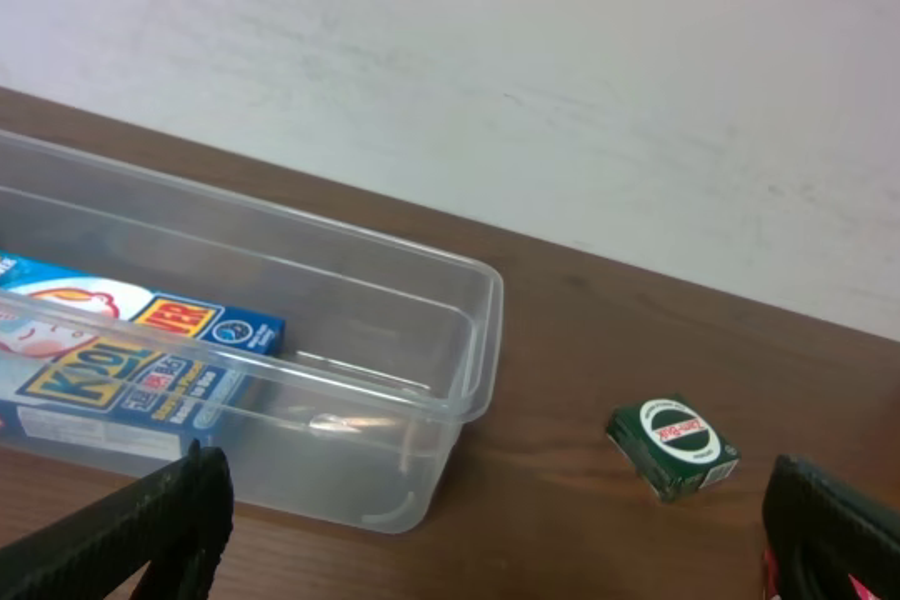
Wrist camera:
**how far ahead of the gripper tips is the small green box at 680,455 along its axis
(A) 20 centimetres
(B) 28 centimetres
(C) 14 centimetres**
A

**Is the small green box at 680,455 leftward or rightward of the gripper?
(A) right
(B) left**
A

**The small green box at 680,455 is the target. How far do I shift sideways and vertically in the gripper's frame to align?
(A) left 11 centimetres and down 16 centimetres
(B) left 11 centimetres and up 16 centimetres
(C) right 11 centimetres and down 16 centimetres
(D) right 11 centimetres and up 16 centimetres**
C

